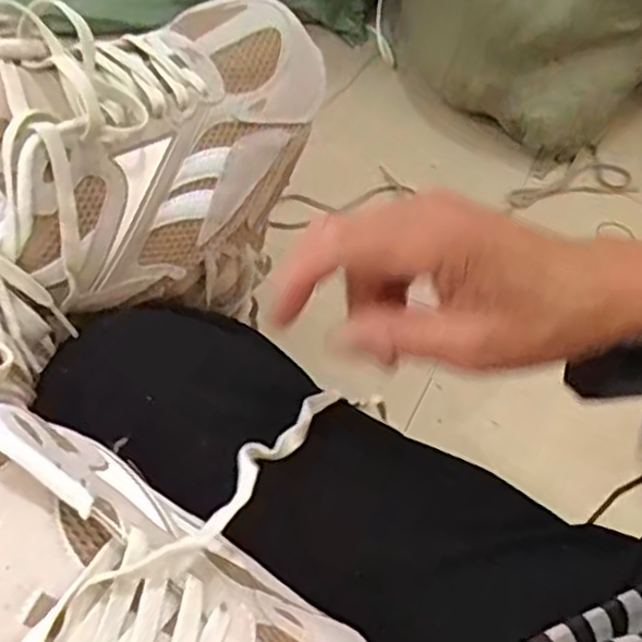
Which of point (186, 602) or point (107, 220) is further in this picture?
point (107, 220)

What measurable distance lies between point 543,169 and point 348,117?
0.300 m

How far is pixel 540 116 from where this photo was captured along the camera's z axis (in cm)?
105.4

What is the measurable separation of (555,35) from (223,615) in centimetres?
90.5

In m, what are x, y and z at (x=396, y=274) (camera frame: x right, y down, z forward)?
(0.028, -0.018, 0.278)

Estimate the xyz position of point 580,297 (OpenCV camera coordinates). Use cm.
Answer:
(9.7, -0.9, 27.4)

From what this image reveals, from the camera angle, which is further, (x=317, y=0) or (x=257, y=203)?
(x=317, y=0)

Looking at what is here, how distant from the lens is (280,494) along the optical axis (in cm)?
33.3

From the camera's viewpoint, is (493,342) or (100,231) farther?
(100,231)

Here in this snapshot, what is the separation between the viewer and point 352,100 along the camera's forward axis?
3.648ft

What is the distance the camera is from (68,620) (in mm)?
234

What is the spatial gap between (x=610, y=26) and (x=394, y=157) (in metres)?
0.343

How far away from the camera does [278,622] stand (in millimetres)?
272

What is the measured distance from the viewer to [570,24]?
935mm

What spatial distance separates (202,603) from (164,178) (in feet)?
0.697

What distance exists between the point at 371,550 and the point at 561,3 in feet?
2.617

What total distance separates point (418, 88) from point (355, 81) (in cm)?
15.3

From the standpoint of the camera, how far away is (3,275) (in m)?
0.337

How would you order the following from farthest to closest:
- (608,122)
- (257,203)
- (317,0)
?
(317,0)
(608,122)
(257,203)

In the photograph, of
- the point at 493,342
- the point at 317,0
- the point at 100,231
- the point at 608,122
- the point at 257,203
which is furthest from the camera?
the point at 317,0

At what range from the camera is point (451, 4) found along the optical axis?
107.7cm

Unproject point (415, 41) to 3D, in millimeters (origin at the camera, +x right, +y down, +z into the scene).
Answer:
(158, -463, 1229)

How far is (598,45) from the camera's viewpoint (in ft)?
3.298
